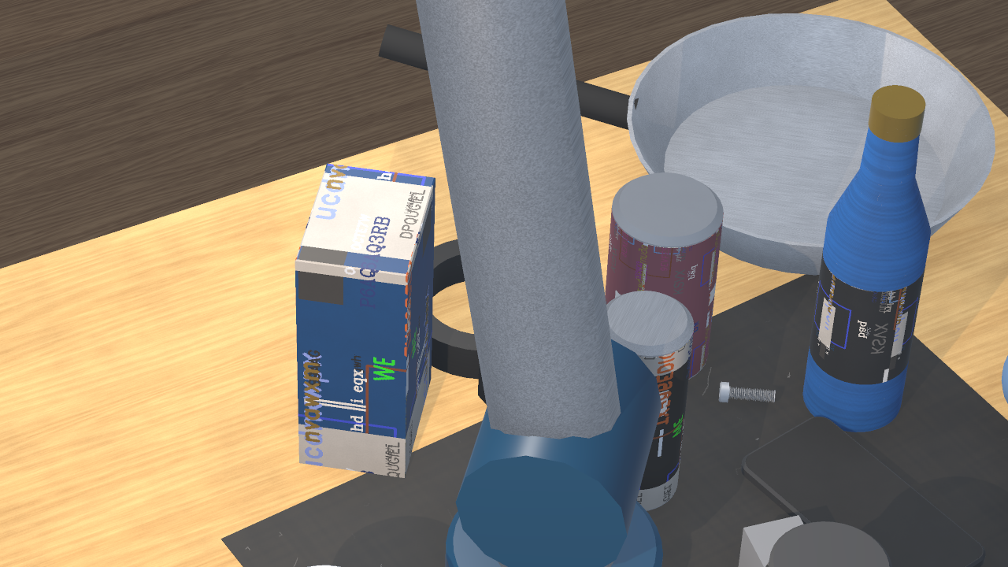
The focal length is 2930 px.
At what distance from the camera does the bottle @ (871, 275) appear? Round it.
around 1.7m
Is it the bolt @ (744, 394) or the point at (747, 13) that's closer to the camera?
the bolt @ (744, 394)
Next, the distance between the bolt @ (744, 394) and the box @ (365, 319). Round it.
around 0.3m
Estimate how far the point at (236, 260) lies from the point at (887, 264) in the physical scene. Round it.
around 0.4m
